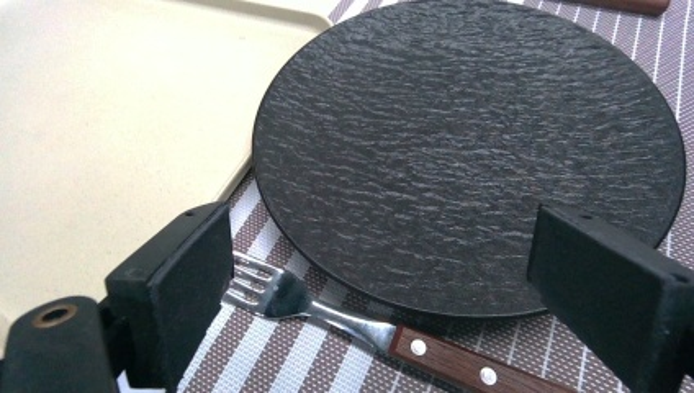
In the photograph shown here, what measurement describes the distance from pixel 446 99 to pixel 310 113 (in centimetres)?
7.8

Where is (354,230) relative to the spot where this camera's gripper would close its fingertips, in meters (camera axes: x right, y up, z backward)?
(-0.005, -0.009, -0.052)

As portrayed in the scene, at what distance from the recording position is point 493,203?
0.544ft

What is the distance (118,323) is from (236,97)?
0.207 meters

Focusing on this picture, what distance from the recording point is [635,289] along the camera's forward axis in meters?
0.065

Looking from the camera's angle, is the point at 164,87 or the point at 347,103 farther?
the point at 164,87

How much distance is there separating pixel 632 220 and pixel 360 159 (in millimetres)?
123

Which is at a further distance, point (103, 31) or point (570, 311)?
point (103, 31)

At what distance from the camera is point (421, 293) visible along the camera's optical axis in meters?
0.143

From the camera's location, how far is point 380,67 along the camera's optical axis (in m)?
0.219

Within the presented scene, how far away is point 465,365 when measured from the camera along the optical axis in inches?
5.30

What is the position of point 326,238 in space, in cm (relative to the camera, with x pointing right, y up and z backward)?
(-0.9, -1.9, -16.3)

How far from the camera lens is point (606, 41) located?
19.8 centimetres

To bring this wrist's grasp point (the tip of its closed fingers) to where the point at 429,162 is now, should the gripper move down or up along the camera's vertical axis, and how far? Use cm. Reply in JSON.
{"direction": "up", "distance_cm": 2.3}

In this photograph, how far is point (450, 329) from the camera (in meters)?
0.152

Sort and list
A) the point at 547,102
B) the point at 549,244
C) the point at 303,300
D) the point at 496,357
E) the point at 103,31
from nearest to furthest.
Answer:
the point at 549,244 → the point at 496,357 → the point at 303,300 → the point at 547,102 → the point at 103,31

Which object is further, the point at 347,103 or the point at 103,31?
the point at 103,31

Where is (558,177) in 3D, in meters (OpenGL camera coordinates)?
(0.101, 0.009, -0.168)

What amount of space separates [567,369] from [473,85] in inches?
5.80

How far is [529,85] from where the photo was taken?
0.197 m

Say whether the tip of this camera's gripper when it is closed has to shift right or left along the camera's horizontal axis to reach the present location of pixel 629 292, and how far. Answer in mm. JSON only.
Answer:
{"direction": "right", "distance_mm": 44}

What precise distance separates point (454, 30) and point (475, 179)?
11.3 centimetres

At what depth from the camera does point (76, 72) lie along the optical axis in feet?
0.918

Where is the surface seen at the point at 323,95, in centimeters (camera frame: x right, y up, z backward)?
(-1.4, 5.9, -21.0)

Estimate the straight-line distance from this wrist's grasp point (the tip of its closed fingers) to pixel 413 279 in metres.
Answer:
0.049

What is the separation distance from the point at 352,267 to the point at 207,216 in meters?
0.082

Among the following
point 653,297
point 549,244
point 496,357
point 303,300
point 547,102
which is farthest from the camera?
point 547,102
